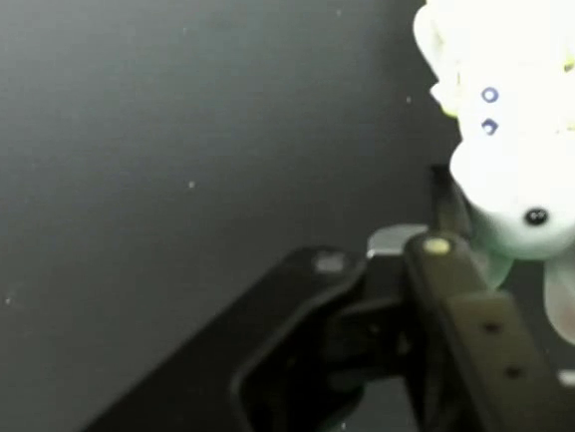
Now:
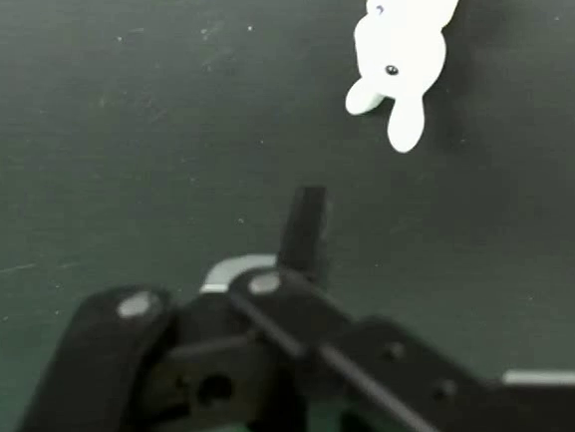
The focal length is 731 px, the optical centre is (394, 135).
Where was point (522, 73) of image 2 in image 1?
out of view
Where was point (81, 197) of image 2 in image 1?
out of view
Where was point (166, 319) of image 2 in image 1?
on the gripper
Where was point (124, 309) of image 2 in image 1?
on the gripper
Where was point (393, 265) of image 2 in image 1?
out of view
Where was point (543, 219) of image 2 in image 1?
out of view
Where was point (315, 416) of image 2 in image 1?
on the gripper
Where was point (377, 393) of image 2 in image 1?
on the gripper
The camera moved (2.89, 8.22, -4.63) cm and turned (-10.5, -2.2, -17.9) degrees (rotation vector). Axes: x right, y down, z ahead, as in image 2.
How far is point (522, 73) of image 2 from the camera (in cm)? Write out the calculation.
Same point in image 1: out of view, so can't triangulate
Estimated depth ≈ 27.5 cm
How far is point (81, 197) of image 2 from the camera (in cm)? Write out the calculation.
Same point in image 1: out of view, so can't triangulate
Estimated depth ≈ 31.9 cm
